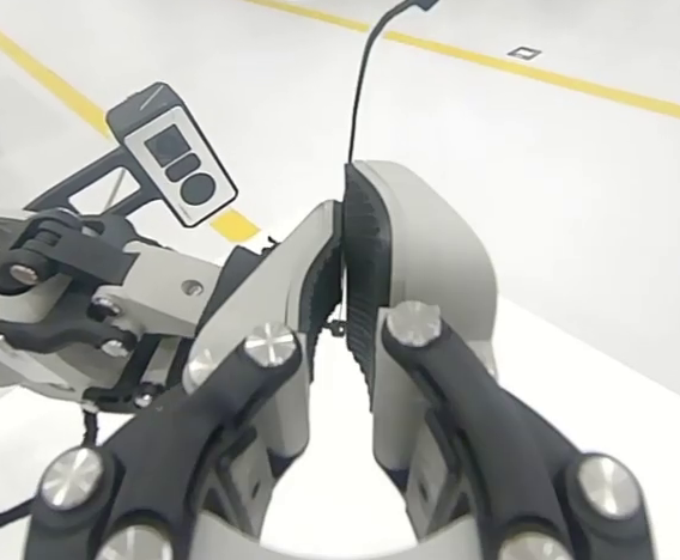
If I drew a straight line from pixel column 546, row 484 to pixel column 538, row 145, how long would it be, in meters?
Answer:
2.029
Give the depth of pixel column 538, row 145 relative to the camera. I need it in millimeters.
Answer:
1898
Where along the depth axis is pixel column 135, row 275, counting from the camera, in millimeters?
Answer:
162
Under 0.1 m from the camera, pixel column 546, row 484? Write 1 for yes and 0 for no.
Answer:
1
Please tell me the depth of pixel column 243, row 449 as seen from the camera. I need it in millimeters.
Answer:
84
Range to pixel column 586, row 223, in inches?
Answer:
63.2
